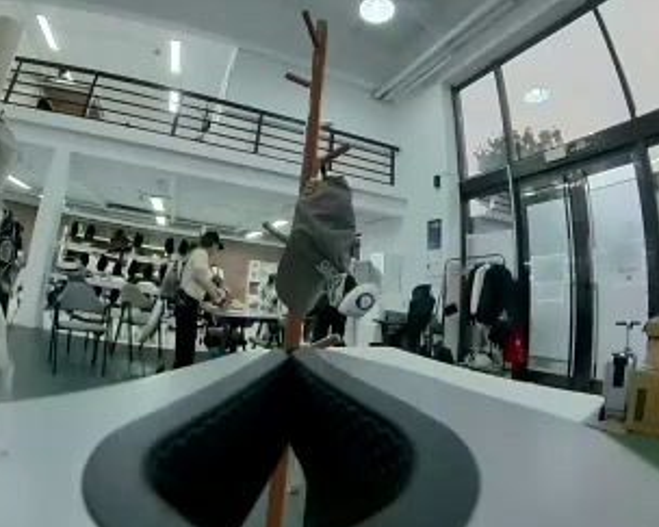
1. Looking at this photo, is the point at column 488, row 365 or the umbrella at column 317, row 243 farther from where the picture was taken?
The point at column 488, row 365
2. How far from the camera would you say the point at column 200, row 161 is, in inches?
159.6 inches
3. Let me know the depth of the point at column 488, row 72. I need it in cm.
426.3 centimeters
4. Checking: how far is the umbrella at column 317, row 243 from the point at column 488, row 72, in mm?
5265 millimeters
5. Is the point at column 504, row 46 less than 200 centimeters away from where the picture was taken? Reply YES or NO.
NO
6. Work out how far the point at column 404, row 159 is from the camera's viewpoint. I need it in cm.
539.8 centimeters
